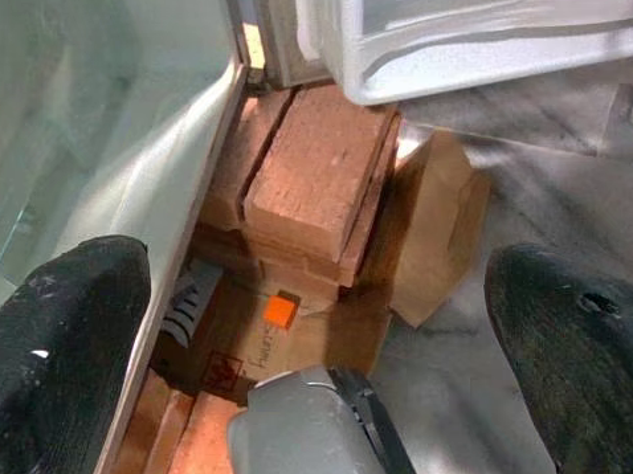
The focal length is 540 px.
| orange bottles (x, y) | orange bottles not visible |
